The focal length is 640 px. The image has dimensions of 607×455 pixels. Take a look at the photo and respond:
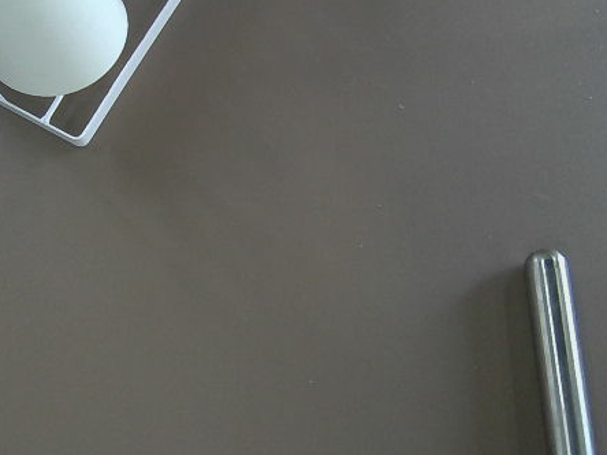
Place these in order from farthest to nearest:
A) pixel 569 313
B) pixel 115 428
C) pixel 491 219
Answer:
pixel 491 219
pixel 569 313
pixel 115 428

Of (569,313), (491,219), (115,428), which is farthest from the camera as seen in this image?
(491,219)

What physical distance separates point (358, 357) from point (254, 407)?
6.8 cm

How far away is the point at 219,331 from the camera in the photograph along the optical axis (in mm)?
378

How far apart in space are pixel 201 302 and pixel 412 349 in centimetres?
12.9

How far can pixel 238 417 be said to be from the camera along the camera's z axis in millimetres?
370

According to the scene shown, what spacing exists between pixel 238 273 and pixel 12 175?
153mm

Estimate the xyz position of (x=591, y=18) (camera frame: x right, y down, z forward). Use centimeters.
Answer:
(19.6, -14.3, 44.7)

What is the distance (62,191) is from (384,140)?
20.7cm

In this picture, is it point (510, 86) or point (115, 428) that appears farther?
point (510, 86)

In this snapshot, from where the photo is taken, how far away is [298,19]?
424 mm

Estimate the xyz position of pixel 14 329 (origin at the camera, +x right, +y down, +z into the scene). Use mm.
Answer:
(-170, 61, 365)

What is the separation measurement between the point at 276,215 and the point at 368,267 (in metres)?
0.065

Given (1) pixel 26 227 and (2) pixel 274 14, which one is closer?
(1) pixel 26 227

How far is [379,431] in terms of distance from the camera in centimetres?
37.7

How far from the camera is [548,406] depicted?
37.5 cm

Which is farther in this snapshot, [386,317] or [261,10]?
[261,10]

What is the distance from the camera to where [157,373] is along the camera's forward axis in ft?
1.212

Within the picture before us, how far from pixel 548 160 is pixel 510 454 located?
0.601ft

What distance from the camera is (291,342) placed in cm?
38.1

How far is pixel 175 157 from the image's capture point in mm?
396

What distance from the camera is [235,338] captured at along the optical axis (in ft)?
1.241

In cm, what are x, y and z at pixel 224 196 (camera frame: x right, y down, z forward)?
(-4.9, -2.0, 39.5)
